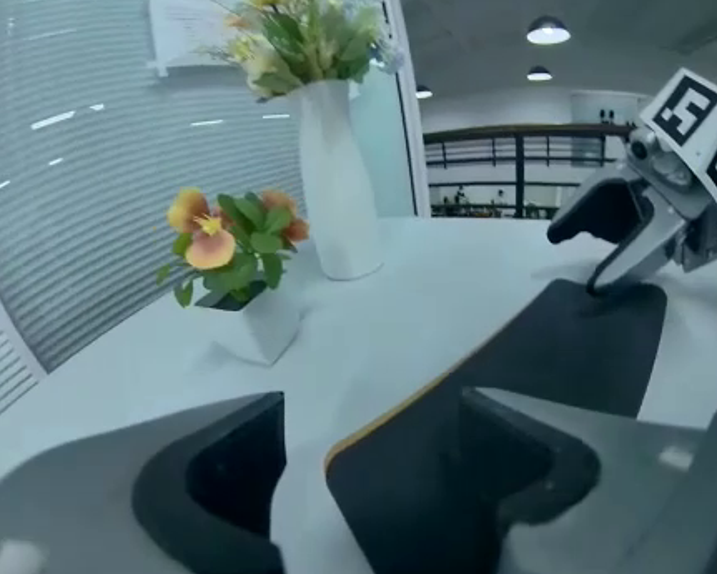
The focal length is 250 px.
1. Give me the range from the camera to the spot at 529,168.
378.0 centimeters
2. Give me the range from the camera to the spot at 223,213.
15.5 centimeters
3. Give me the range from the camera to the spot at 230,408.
6.8 centimeters
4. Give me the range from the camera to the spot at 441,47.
344.9 centimeters
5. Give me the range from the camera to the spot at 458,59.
352.6 centimeters
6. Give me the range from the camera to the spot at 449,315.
22.6 centimeters
